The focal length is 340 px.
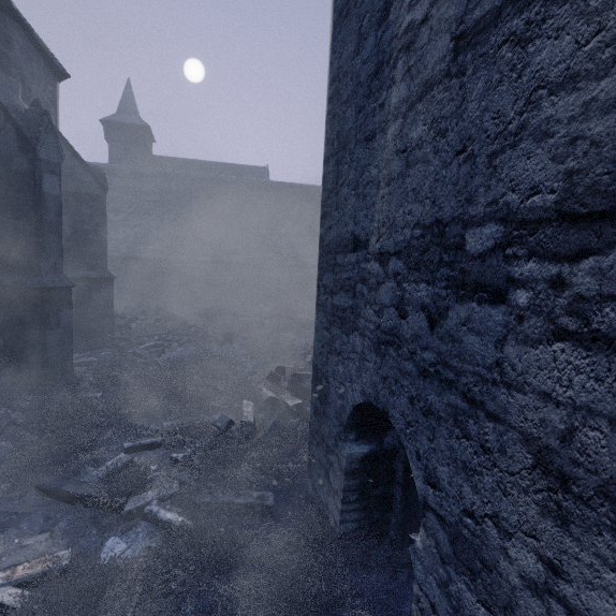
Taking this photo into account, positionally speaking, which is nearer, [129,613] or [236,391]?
[129,613]

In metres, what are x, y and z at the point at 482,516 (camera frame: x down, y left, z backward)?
(0.95, -0.79, -1.59)

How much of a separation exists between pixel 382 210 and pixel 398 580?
346 cm

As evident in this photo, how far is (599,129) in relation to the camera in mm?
1141

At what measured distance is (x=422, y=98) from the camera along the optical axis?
6.80 ft

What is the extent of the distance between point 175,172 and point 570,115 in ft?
88.3

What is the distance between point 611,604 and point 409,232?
1793mm

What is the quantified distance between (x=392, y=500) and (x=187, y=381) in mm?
5476

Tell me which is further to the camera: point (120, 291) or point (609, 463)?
point (120, 291)

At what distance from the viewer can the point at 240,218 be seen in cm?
2254

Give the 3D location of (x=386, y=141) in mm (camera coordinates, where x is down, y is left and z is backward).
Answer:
(-1198, -559, -2479)

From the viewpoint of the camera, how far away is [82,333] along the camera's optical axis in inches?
379

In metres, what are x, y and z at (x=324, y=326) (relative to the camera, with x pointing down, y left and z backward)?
(0.20, -0.17, -3.74)

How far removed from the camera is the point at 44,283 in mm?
6318

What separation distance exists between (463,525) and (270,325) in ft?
41.2

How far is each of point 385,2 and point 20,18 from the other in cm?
826

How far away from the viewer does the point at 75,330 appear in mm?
9512

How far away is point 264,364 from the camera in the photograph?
895cm

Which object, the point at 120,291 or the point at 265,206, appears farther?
the point at 265,206

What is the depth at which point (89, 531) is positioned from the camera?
362cm

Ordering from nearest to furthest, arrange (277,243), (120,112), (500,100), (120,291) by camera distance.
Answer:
(500,100)
(120,291)
(277,243)
(120,112)

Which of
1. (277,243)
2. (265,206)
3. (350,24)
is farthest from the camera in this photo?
(265,206)

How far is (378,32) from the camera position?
104 inches
